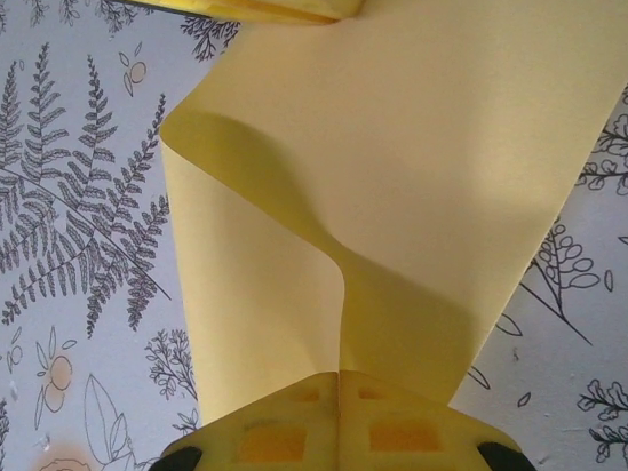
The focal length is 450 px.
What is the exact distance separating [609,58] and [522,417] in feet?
0.23

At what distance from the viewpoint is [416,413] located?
72 mm

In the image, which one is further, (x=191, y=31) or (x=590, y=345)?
(x=191, y=31)

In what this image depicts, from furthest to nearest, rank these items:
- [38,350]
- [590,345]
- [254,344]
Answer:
[38,350] > [254,344] > [590,345]

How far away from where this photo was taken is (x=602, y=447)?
0.256 ft

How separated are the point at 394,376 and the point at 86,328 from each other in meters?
0.10

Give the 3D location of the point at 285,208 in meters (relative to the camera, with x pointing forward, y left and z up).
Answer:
(0.107, 0.007, 0.006)

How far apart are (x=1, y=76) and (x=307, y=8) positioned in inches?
6.16

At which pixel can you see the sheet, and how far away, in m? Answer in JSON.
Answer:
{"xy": [455, 145], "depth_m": 0.091}

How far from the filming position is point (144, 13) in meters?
0.15

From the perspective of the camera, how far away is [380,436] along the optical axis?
0.235 feet

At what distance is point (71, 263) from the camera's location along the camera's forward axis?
0.15 meters

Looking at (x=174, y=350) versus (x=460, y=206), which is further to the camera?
(x=174, y=350)

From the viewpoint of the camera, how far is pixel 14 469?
15.1cm

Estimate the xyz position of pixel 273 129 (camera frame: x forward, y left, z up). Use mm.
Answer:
(111, 10, 26)

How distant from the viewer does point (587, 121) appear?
8.3 cm

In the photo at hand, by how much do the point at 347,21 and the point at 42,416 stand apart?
15.1 centimetres

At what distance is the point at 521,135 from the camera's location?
3.39 inches
